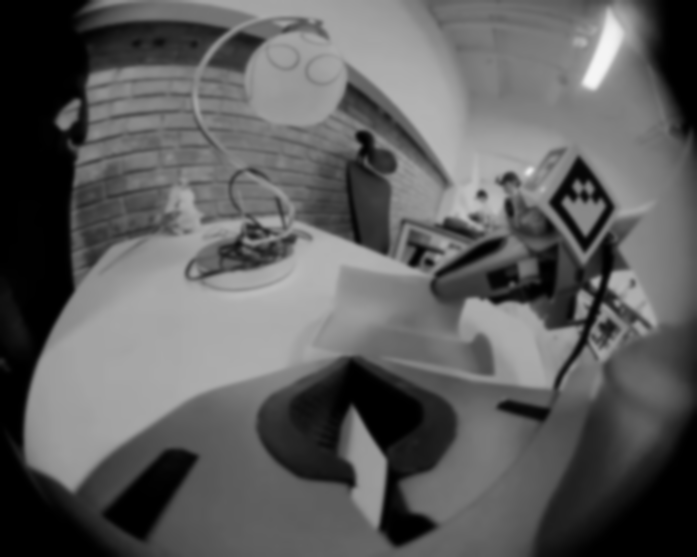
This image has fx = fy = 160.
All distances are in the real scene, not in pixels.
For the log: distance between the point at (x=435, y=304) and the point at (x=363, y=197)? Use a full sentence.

Measured point to point, the point at (x=435, y=304) and the point at (x=363, y=197) are 62.7 cm apart.

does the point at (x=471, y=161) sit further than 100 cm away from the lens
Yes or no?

Yes.

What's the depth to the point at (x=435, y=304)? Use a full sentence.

The z-distance from the camera to the point at (x=435, y=304) is 17.0 cm.

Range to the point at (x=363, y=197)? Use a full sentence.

Seen from the camera, the point at (x=363, y=197) lies at a depth of 66.7 cm.

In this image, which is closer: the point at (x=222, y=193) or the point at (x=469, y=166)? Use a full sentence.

Weighing the point at (x=222, y=193) against the point at (x=469, y=166) for camera distance, the nearer is the point at (x=222, y=193).

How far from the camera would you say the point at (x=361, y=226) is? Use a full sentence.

Relative to the camera, the point at (x=361, y=226) sits at a depth of 68.1 cm.

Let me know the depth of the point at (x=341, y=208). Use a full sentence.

The point at (x=341, y=208) lies at roughly 88.9 cm from the camera.

